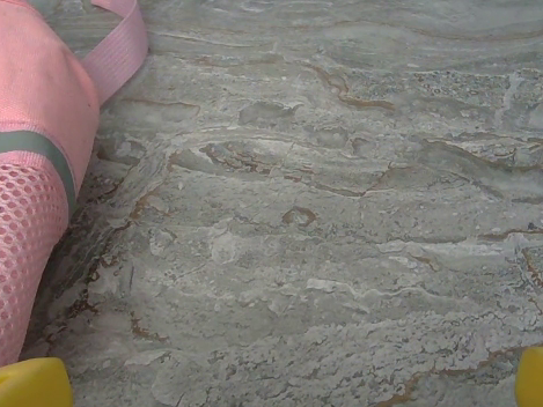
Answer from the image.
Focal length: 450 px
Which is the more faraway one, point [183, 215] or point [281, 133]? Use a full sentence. Of the two, point [183, 215] and point [281, 133], the farther is point [281, 133].
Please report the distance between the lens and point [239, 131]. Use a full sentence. Point [239, 131] sits 24.8 cm from the camera.
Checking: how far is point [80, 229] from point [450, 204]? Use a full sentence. As the crow flies, point [80, 229] to point [450, 204] is 17.0 cm.
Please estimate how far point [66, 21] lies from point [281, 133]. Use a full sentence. The estimated distance from point [281, 133] to point [66, 21] is 21.3 cm.
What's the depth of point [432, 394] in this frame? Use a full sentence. The depth of point [432, 394] is 15.1 cm.
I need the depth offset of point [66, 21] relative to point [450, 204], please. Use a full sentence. The distance from the camera to point [66, 21] exceeds that to point [450, 204] by 13.8 cm.
